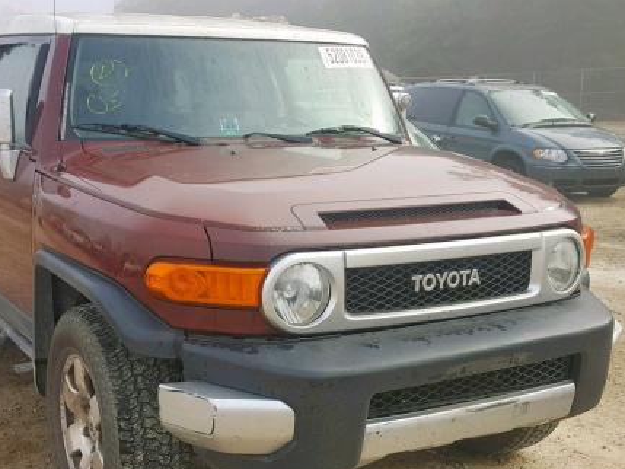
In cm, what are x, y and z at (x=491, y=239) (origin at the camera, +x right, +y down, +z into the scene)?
(60, 2, 297)

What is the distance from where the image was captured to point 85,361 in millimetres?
2955

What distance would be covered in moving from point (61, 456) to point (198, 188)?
1247 millimetres

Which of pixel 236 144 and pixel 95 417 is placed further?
pixel 236 144

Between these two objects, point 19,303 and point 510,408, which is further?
point 19,303

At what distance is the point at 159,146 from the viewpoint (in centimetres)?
352

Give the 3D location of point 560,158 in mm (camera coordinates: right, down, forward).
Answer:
(3267, -1008, 11751)

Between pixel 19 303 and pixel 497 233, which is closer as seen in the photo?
pixel 497 233

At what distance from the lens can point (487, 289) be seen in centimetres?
302

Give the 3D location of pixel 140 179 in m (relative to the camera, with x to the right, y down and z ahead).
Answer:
(-0.60, -0.19, 3.03)

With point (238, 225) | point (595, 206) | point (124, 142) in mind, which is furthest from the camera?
point (595, 206)

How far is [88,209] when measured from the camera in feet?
9.97

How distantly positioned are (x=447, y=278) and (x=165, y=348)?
0.95 meters

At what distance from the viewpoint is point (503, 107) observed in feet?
40.5

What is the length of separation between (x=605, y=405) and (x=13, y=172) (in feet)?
10.4

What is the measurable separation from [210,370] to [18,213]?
1.56 metres

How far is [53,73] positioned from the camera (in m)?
3.69

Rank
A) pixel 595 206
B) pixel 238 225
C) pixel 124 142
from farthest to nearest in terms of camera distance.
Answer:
pixel 595 206 → pixel 124 142 → pixel 238 225

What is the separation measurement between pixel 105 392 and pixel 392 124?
2186mm

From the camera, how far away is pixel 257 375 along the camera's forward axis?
8.35 feet

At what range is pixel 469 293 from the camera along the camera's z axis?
2971mm

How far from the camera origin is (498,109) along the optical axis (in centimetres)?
1229

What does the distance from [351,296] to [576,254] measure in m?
0.99
